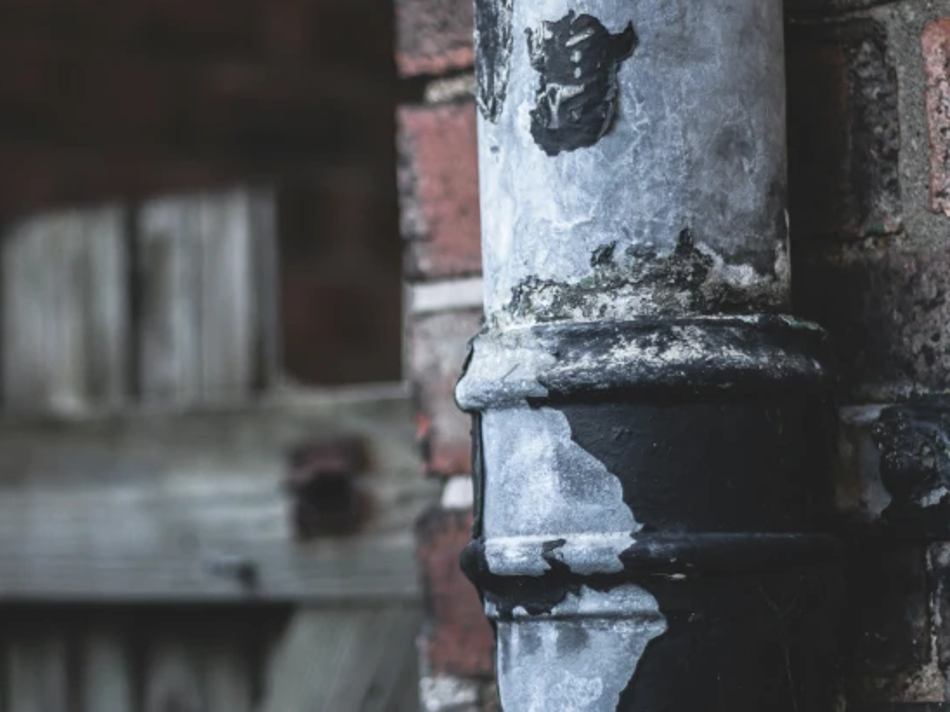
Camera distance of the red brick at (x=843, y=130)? I'd estimate 97.9 cm.
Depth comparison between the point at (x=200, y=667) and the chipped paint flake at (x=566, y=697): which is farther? The point at (x=200, y=667), it's more distant.
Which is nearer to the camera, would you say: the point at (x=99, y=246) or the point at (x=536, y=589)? The point at (x=536, y=589), by the look of it.
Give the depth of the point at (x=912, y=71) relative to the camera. Its depth is about 96.7 cm.
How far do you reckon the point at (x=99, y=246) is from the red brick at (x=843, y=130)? Straight line: 51.7 cm.
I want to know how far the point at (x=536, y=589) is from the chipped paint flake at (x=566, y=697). Around 3.8 cm.
